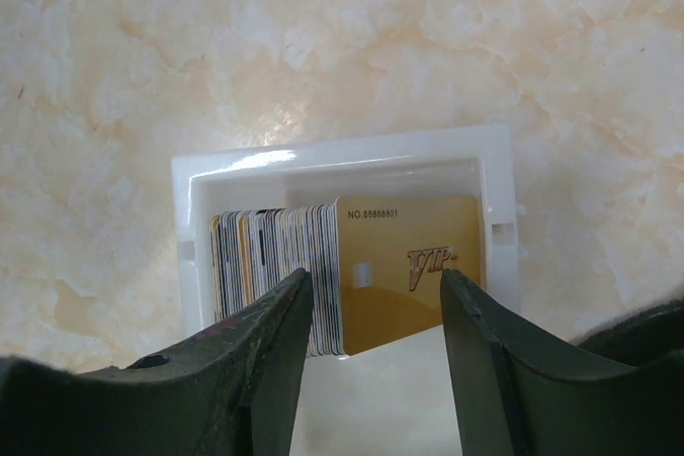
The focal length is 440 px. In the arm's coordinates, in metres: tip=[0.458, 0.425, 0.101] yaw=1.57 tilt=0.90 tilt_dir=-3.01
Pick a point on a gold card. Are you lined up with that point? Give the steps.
Gold card: at (409, 236)
Going straight down, the gripper lands at: (378, 276)
Offset right in the image ≈ 0.010 m
Offset up in the image ≈ 0.014 m
Image right, in the arm's axes = (cos(yaw), sin(yaw)) = (cos(1.57), sin(1.57)) = (0.001, 1.000)
Image up, in the arm's axes = (-sin(yaw), cos(yaw)) = (-1.000, 0.001)
Move = offset right × image right + offset up × image up = 0.010 × (0.001, 1.000) + 0.014 × (-1.000, 0.001) = (-0.014, 0.010) m
Goal = tip + move = (0.458, 0.425) + (-0.014, 0.010) = (0.444, 0.435) m
Length of the move = √((-0.014)² + 0.010²) = 0.017 m
Lined up (within 0.02 m)? 0.017 < 0.02, so yes
